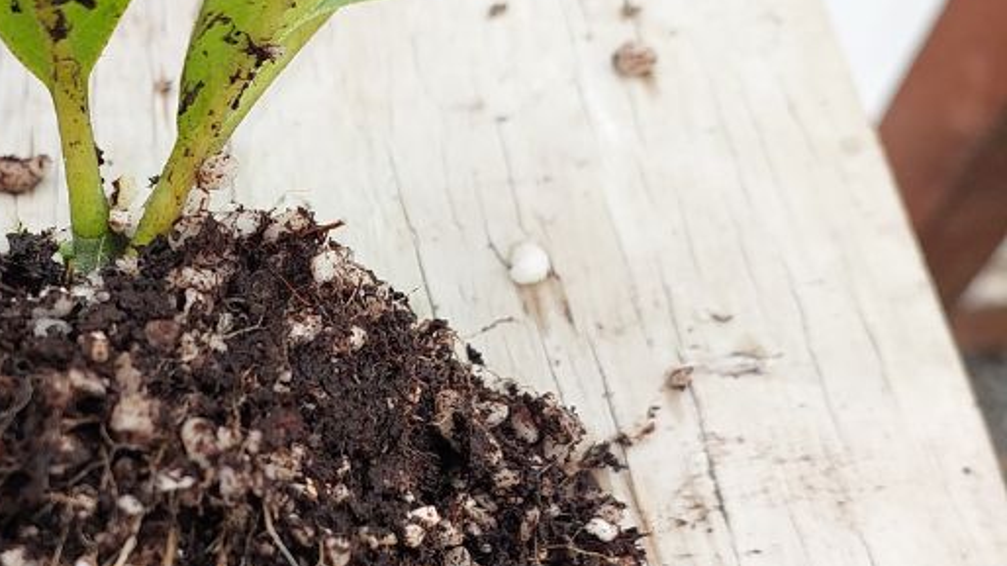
**How long is the plant stem near (81, 167) from one end to the other in cm? A rough figure will do. Reply in plain English.**
Around 2 cm long.

**Need depth of the plant stem near (81, 167) from the camera. Use cm. A rough figure will do. Reply in plain English.**
About 20 cm from the camera.

